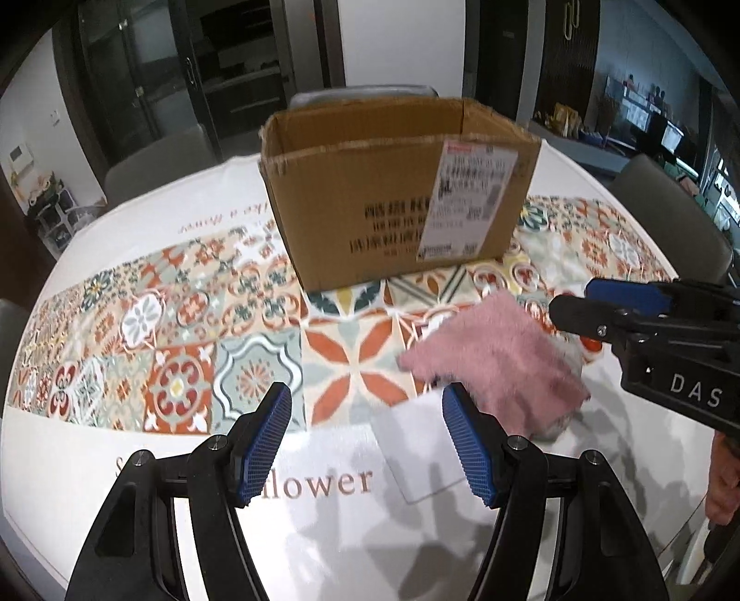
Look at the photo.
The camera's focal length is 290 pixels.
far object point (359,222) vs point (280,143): point (280,143)
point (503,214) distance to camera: 9.6 inches
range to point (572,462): 2.5 inches
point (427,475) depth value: 7.3 inches
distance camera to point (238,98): 86.9 inches
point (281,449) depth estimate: 8.0 inches
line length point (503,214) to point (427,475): 9.6 inches
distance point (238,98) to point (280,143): 125.9 inches
